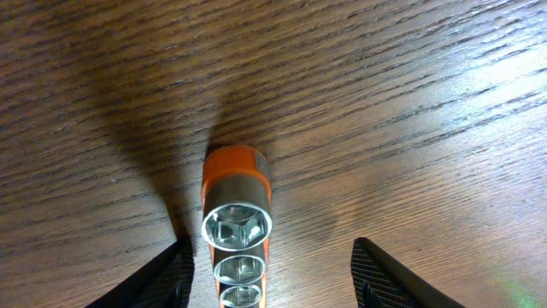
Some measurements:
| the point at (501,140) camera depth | 8.5 cm |
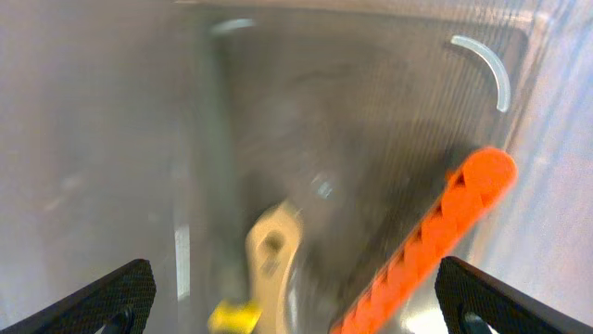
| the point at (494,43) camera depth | 12.7 cm |
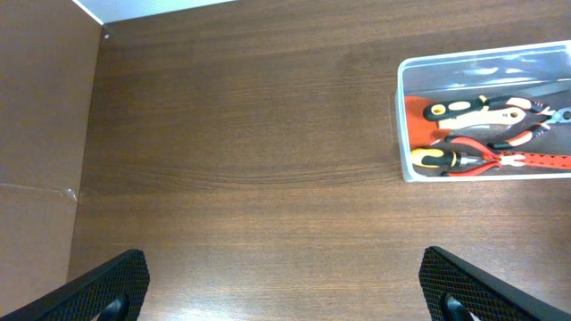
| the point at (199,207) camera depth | 54.9 cm |
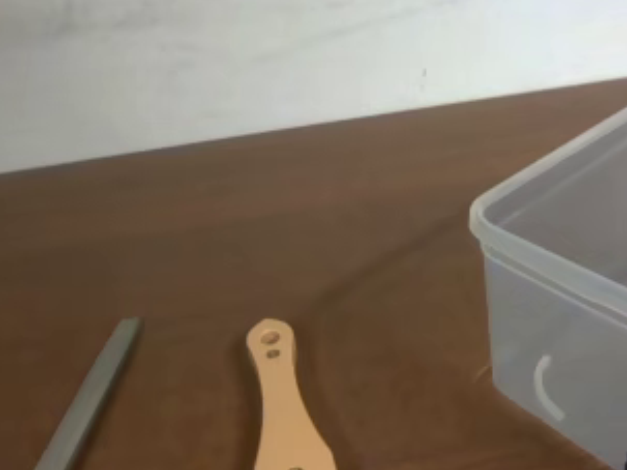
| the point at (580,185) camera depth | 31.5 cm |
